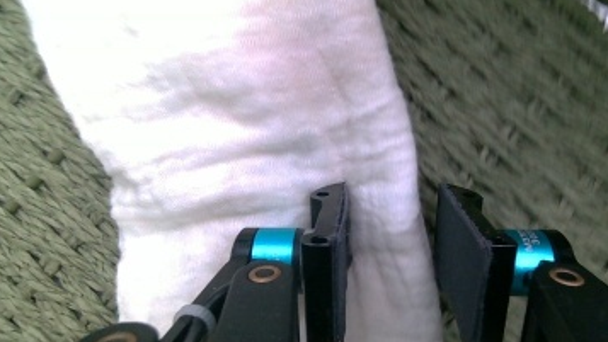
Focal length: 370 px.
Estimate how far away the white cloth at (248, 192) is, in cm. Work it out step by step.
Real span ~ 8.2 cm
Edge pixels: (112, 213), (414, 167)
Span in the image = sqrt((414 - 112)**2 + (213 - 167)**2) = 305 px
Distance from the camera = focal length * real span / span in the image = 370 * 8.2 / 305 = 9.9 cm
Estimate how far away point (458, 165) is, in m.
0.113
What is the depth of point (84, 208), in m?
0.116
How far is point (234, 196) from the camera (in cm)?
9.6
